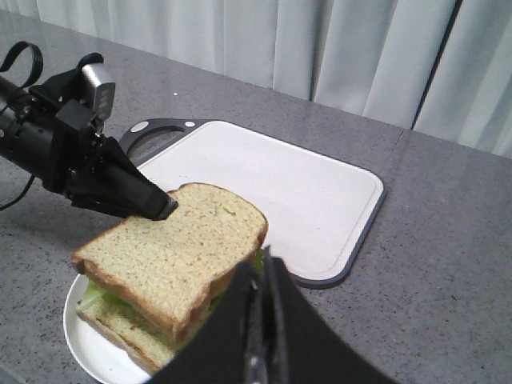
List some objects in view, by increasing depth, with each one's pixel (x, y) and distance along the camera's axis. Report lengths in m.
- white plate: [103, 361], 0.320 m
- green lettuce: [94, 292], 0.346 m
- white cutting board: [318, 210], 0.493 m

